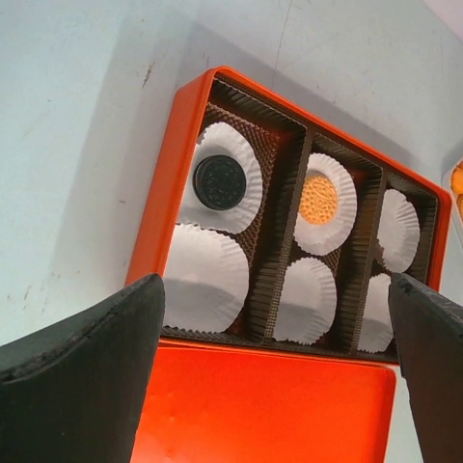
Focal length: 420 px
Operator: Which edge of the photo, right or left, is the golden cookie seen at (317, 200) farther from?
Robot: Left
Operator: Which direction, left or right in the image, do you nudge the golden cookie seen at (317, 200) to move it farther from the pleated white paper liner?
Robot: Right
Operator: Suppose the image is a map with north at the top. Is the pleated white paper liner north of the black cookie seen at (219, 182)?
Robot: No
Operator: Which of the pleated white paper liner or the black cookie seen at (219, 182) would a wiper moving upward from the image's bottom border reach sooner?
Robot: The pleated white paper liner
